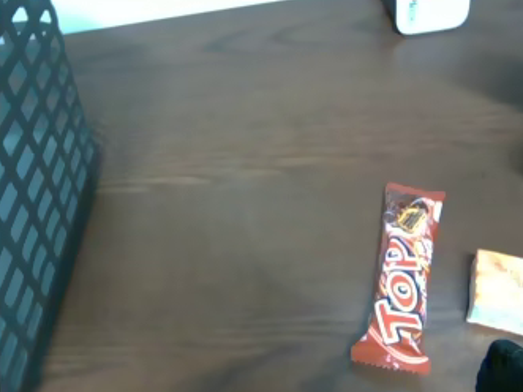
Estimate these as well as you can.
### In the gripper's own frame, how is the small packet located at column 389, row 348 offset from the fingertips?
right 111 millimetres, down 192 millimetres, forward 205 millimetres

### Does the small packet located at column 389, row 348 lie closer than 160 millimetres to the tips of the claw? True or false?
false

